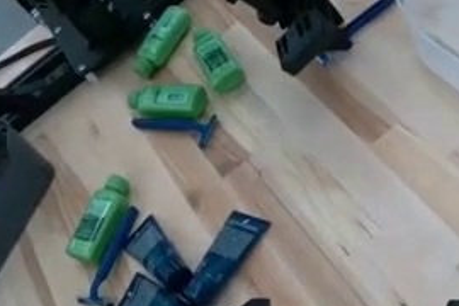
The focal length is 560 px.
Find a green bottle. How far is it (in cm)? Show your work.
Location: (107, 206)
Opposite edges: (79, 259), (122, 178)
Apparent span = √((122 - 79)² + (259 - 178)²) = 92 px
True span ≈ 9.9 cm
Depth = focal length × true span / apparent span = 560 × 9.9 / 92 = 60.3 cm
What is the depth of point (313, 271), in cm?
50.3
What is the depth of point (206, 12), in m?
0.715
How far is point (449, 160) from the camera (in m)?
0.506
